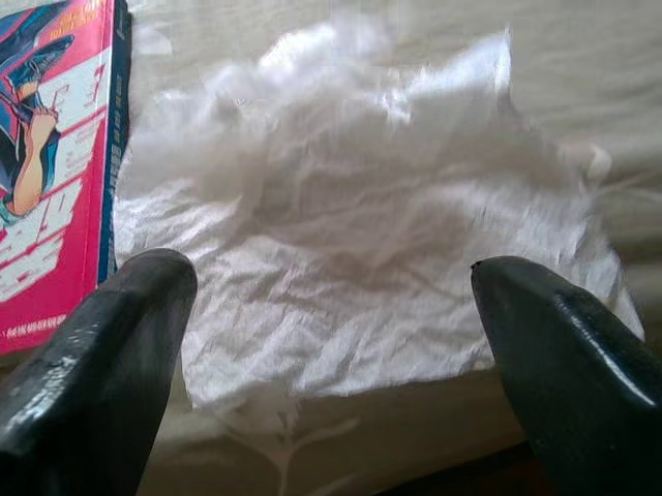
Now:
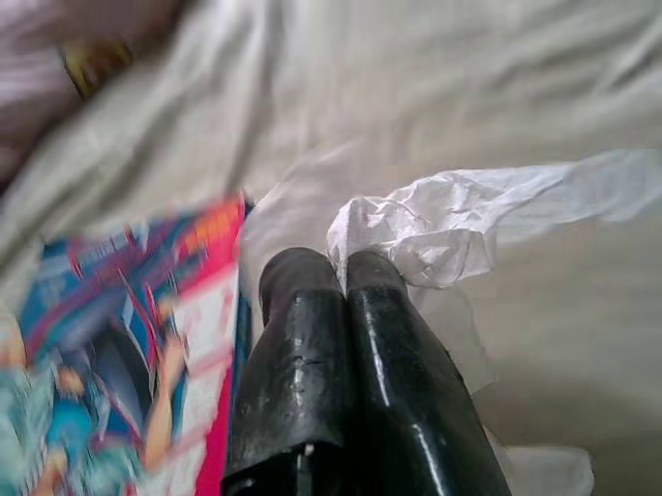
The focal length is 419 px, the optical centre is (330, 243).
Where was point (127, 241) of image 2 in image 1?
out of view
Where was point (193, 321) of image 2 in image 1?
[61, 94]
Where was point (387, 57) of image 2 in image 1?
out of view
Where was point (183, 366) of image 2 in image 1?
[52, 130]
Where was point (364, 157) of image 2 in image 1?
out of view
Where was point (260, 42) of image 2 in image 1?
out of view
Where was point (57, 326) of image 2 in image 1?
out of view
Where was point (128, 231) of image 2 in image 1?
out of view
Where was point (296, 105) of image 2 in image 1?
out of view
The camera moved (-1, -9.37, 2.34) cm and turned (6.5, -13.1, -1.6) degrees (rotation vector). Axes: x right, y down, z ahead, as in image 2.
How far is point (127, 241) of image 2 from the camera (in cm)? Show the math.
Match in image 1: out of view, so can't triangulate
Depth by eye ~ 27.3 cm
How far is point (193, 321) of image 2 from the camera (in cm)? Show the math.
Match in image 1: (61, 94)
Lens distortion: small
Without the rotation = (61, 94) rotated by (-6.5, 13.1, 1.6) degrees = (190, 153)
Parallax in y = 153 - 321 = -168 px
Pixels from centre = 153 - 243 = -90 px
Depth = (focal length * move down - pixels from centre * move ahead) / parallax = (419 * (-9.37) - (-90) * 2.34) / (-168) = (-3926.03 - (-210.6)) / (-168) = -3715.43 / (-168) = 22.1 cm
